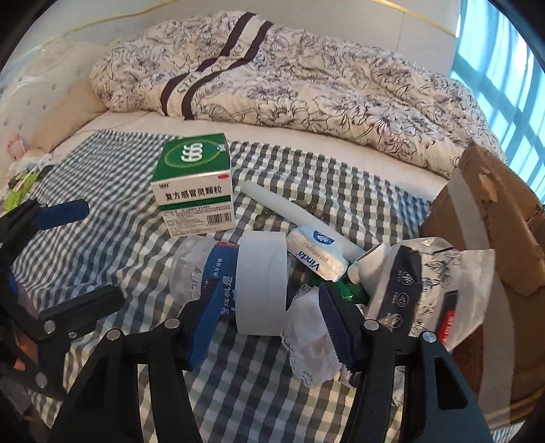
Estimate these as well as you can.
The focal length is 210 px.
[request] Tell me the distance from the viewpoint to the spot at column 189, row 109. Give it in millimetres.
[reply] 427
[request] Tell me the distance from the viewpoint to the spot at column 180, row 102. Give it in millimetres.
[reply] 427
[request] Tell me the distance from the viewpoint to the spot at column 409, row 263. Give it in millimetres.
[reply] 123
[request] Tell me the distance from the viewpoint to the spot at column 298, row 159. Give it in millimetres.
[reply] 308
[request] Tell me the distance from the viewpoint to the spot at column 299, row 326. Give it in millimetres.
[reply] 117
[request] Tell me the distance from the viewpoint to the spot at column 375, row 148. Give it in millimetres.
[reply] 381
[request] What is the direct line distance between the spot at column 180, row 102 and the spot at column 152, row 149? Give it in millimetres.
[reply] 195
